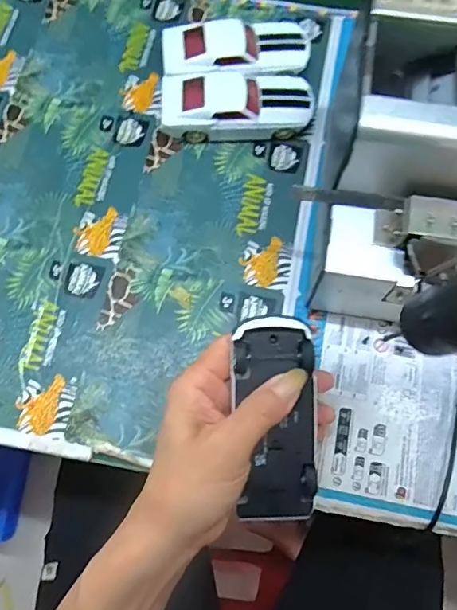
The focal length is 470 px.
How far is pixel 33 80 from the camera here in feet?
1.446

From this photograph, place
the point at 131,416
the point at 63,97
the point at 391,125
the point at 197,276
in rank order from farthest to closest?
1. the point at 63,97
2. the point at 197,276
3. the point at 131,416
4. the point at 391,125

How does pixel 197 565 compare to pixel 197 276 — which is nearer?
pixel 197 276

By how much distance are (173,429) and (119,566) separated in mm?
81

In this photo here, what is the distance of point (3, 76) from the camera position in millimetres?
442

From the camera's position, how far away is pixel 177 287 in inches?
14.84

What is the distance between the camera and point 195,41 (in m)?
0.416

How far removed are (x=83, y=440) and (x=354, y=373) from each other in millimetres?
207

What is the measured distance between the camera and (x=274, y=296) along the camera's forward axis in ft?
1.231

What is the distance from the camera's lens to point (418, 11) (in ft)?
0.896

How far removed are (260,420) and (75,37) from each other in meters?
0.411

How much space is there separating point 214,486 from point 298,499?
71 millimetres

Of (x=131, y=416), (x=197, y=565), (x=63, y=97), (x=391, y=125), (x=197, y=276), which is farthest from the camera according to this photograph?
(x=197, y=565)

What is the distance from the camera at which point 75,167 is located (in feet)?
1.351

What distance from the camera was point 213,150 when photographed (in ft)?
1.370

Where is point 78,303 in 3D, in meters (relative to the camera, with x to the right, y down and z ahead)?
(-0.120, -0.001, 0.376)

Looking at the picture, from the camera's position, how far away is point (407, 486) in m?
0.331

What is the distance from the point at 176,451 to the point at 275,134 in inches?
11.10

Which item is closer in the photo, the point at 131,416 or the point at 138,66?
the point at 131,416

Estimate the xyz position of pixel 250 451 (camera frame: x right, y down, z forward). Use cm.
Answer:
(1.2, 8.1, 26.1)

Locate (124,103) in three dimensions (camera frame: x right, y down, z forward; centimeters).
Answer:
(-9.5, -18.4, 43.1)

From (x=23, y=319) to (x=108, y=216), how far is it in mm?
109

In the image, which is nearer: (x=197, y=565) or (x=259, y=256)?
(x=259, y=256)
